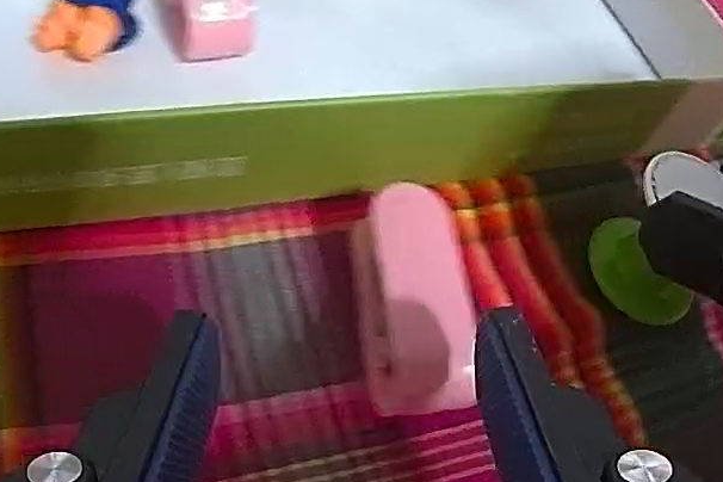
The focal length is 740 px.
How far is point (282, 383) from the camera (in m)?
0.146
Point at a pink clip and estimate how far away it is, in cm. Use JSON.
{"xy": [414, 314], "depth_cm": 13.9}
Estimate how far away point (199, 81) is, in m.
0.192
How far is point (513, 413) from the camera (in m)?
0.092
